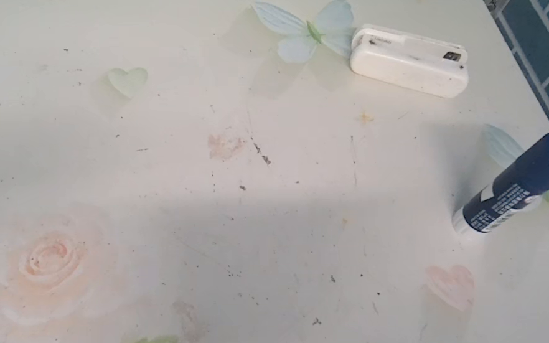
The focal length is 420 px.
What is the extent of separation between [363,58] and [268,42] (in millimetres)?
90

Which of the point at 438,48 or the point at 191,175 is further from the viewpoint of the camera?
the point at 438,48

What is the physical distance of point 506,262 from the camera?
13.46 inches

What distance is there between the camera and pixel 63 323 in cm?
24.6

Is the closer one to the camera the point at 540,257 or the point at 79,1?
the point at 540,257

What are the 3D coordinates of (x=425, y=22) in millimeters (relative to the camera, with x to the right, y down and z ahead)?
(156, -145, 478)

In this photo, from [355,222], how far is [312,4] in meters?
0.238

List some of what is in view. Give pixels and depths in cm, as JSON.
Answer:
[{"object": "blue tube", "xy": [516, 184], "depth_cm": 29.4}]

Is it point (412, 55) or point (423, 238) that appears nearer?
point (423, 238)

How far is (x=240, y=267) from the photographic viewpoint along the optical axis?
0.292 metres

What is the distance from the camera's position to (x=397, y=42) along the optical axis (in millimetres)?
405

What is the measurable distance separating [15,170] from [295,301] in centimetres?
22.3

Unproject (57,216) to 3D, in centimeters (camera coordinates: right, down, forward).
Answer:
(-15.5, 3.1, 28.0)

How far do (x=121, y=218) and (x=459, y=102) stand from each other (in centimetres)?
32.5

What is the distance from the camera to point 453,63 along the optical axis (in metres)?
0.408

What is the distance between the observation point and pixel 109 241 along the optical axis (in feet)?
0.920

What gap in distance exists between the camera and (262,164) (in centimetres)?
34.1

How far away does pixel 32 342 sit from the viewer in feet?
0.776
